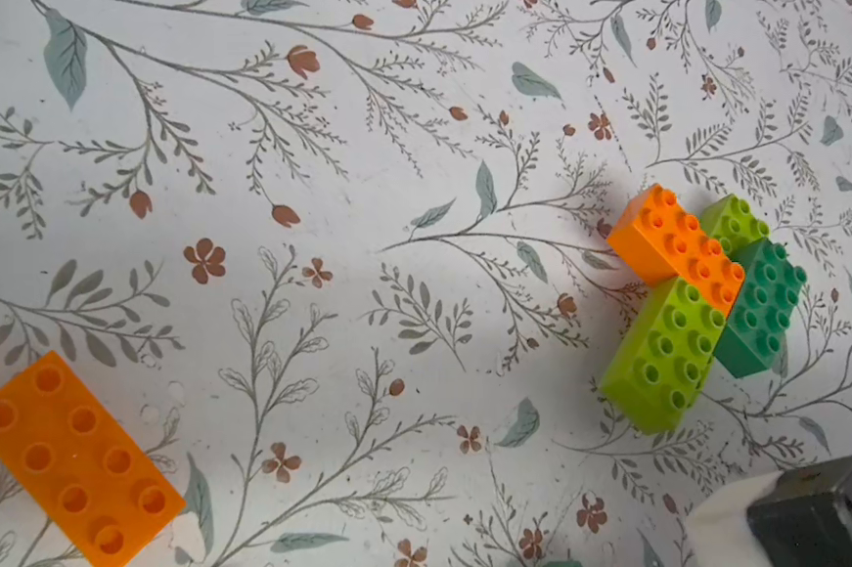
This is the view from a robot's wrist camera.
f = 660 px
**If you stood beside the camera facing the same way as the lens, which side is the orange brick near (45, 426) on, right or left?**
left

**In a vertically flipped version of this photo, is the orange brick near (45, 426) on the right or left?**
left

